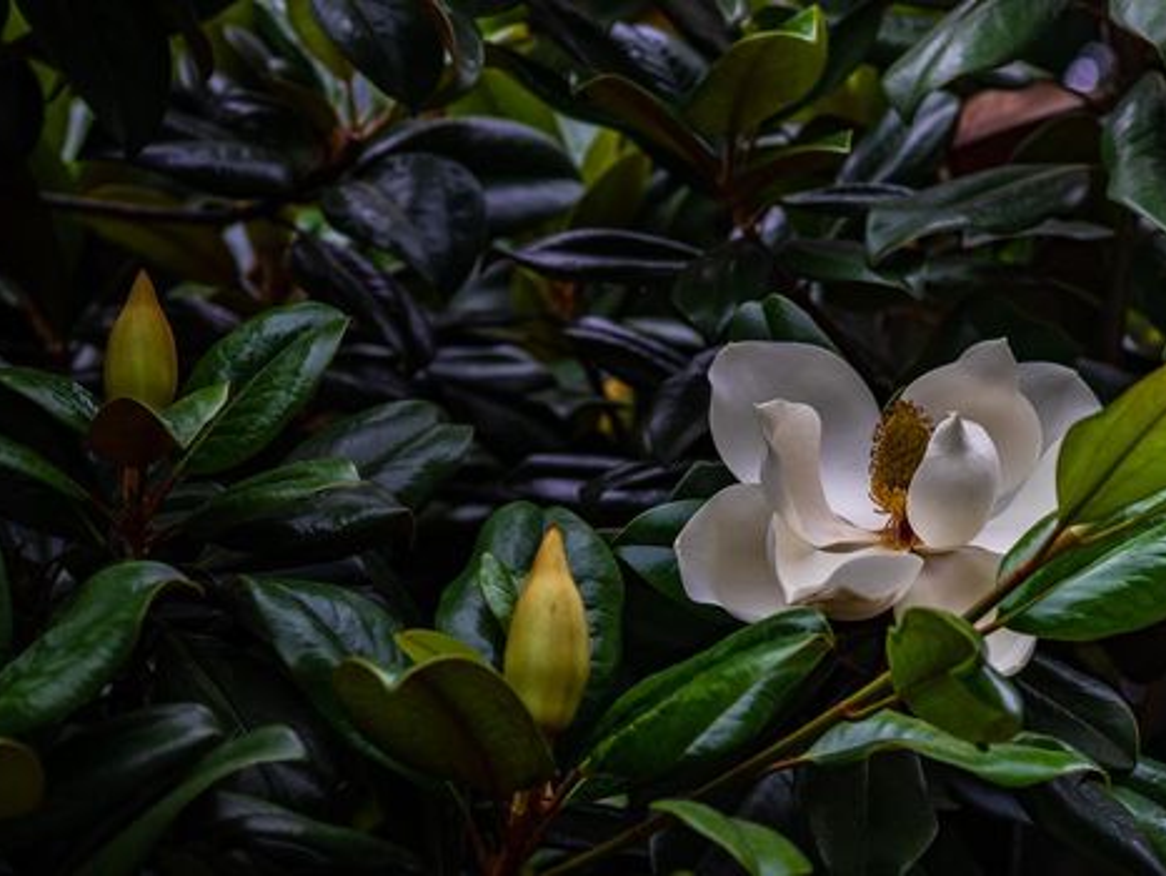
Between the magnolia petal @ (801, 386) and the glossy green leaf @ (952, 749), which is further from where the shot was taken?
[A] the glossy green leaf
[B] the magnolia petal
[B]
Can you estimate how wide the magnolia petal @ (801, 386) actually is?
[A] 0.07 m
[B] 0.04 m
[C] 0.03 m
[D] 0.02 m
[A]
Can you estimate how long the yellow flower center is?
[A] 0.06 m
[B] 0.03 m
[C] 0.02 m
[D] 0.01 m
[A]
